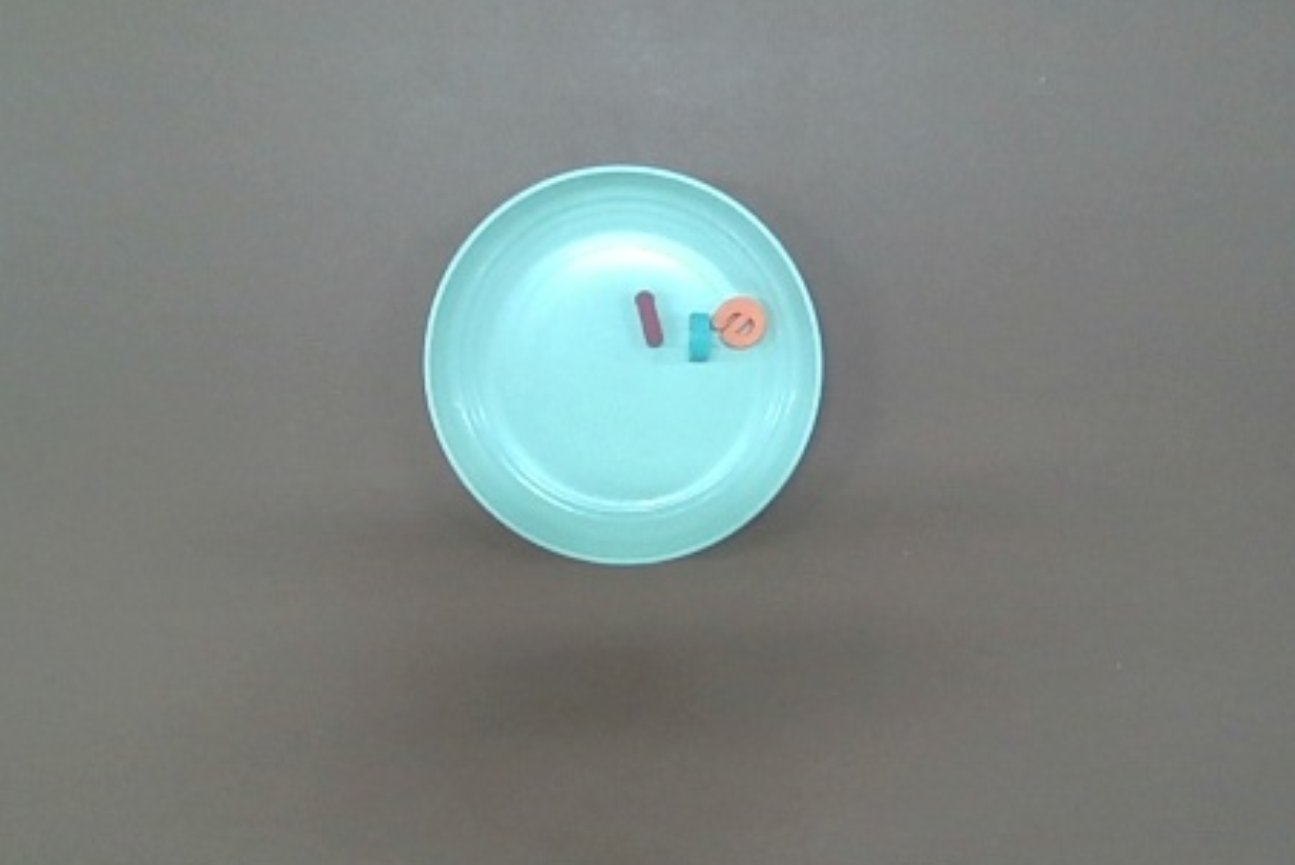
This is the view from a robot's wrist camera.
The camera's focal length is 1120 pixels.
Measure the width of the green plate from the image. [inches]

~8 inches.

